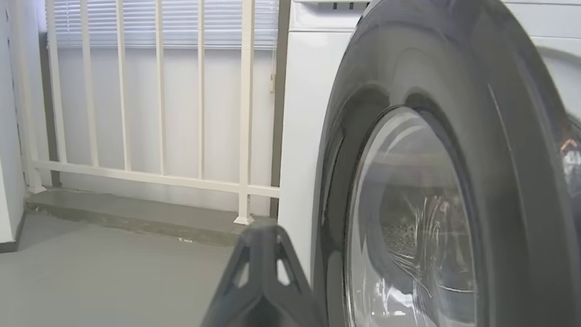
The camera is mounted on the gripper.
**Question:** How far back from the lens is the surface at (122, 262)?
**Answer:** 4.1 feet

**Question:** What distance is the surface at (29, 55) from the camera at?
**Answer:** 5.1 feet

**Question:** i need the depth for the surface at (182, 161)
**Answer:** 4.8 feet

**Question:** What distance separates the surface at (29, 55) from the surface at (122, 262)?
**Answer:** 3.3 feet

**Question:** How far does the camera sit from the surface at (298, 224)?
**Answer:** 1.9 feet

